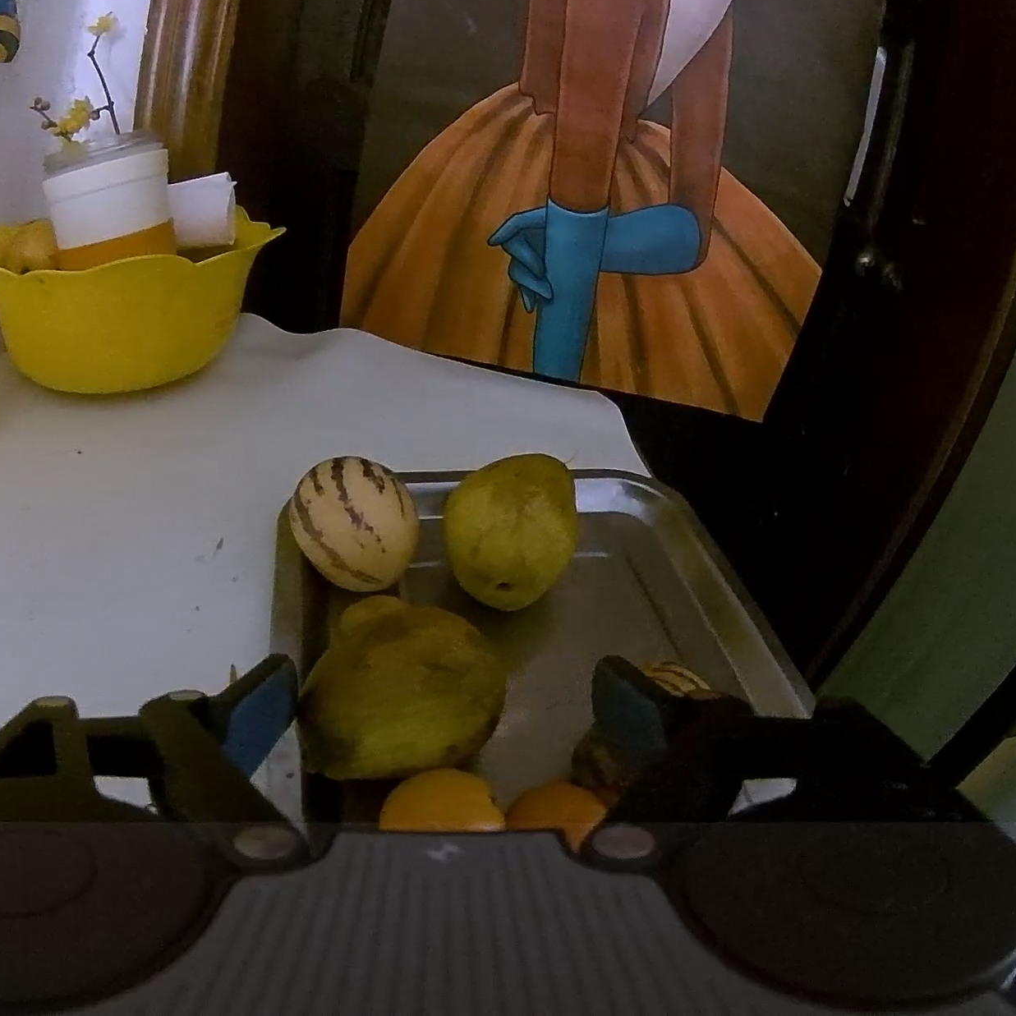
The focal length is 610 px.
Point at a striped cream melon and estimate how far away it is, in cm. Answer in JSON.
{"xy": [351, 521], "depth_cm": 22.7}
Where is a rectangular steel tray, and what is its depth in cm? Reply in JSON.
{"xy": [668, 572], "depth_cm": 28.4}
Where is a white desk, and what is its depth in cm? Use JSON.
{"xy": [71, 540], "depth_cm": 24.1}
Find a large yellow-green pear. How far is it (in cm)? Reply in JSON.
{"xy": [402, 701], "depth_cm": 15.1}
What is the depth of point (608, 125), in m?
0.564
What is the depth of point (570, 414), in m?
0.447
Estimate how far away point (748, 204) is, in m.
0.608
